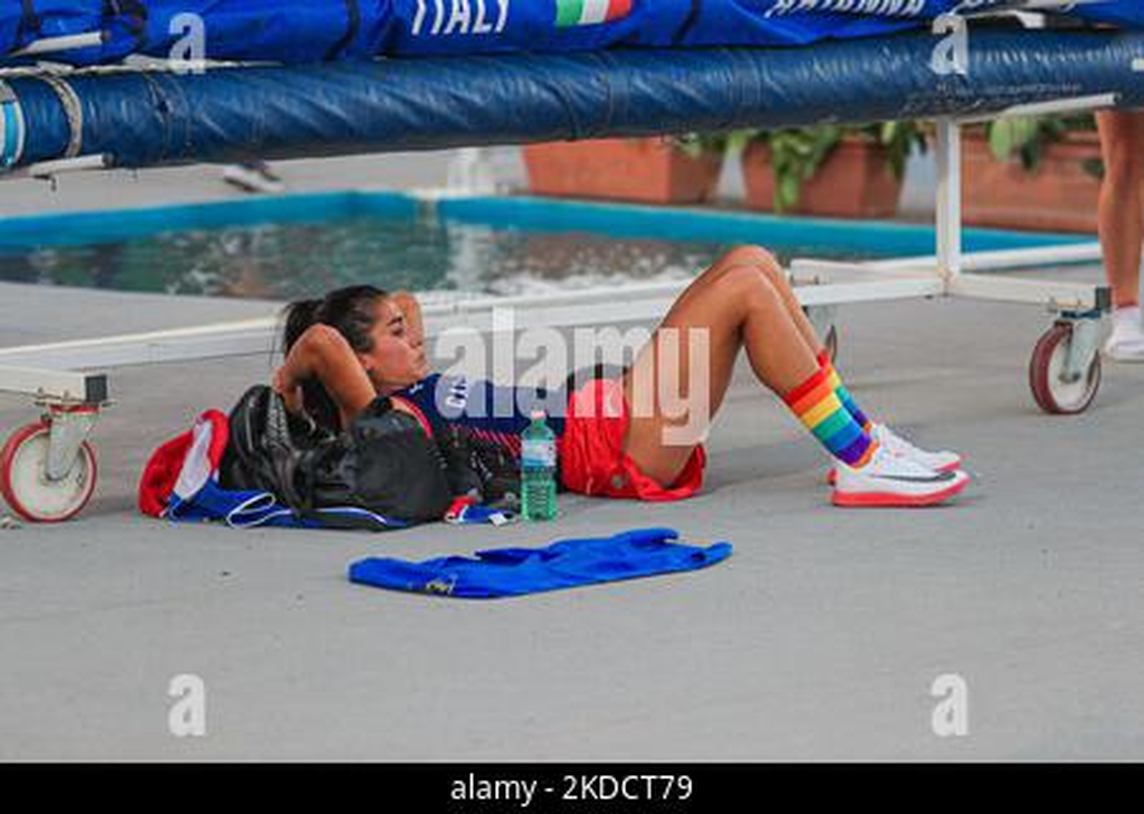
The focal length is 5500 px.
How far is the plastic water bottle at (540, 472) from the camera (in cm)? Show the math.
Opposite edges: (538, 410), (538, 520)
Actual size ≈ 22.0 cm
Size in pixels = 520 − 410 = 110 px
Depth = focal length × actual size ÷ size in pixels = 5500 × 22.0 ÷ 110 = 1100.0 cm
